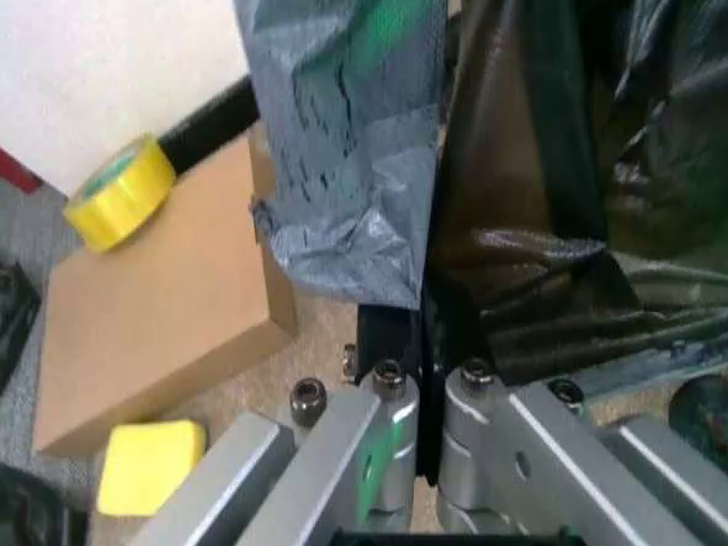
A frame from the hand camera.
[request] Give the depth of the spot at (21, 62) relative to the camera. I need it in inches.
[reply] 16.7 inches.
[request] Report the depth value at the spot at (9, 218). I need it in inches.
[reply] 26.7 inches.
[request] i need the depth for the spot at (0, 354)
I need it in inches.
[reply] 21.8 inches.
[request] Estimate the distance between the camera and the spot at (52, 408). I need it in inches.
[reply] 17.2 inches.
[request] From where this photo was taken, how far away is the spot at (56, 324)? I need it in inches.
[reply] 18.7 inches.
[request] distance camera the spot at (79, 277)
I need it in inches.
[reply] 19.2 inches.
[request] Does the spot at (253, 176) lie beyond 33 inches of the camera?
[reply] No.
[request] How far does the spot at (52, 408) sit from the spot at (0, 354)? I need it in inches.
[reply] 7.8 inches.
